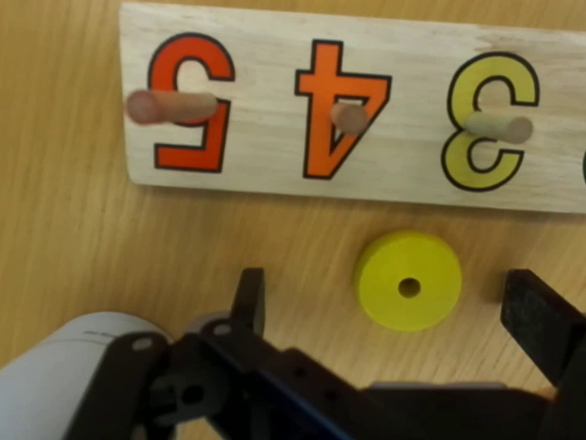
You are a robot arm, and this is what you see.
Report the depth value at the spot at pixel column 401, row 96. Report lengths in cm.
13 cm.
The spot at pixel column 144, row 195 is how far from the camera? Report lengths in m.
0.16 m.
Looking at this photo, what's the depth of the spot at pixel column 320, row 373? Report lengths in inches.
4 in.
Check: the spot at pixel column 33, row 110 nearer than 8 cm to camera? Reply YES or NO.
NO.
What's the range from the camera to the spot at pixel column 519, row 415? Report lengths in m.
0.09 m.
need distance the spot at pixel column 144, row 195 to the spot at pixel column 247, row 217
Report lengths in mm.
37 mm.
